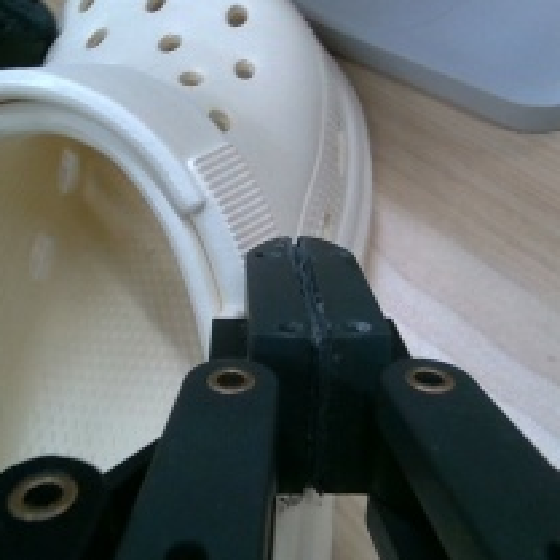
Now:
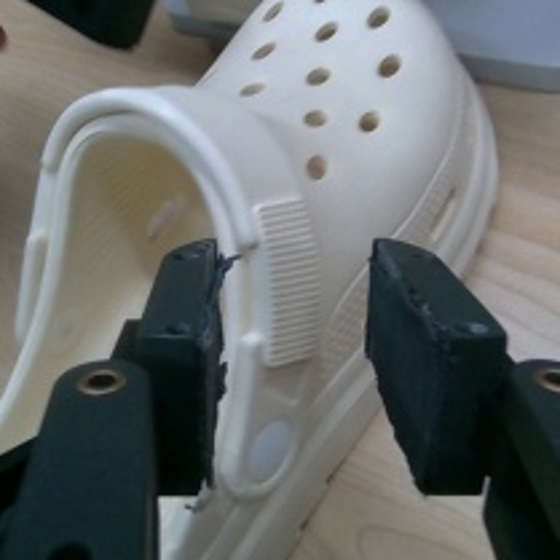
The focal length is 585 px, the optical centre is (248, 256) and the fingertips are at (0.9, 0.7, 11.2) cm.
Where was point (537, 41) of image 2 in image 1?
[508, 72]
